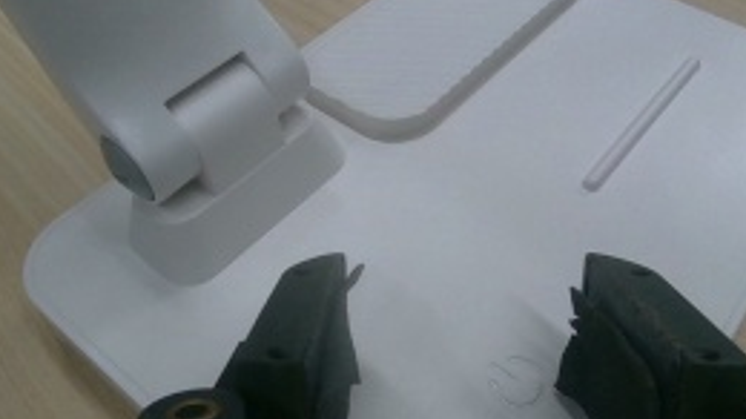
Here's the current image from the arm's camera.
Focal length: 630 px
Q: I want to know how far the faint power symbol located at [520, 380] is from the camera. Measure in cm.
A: 11.0 centimetres
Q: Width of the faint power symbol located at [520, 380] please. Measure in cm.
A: 1.1 centimetres
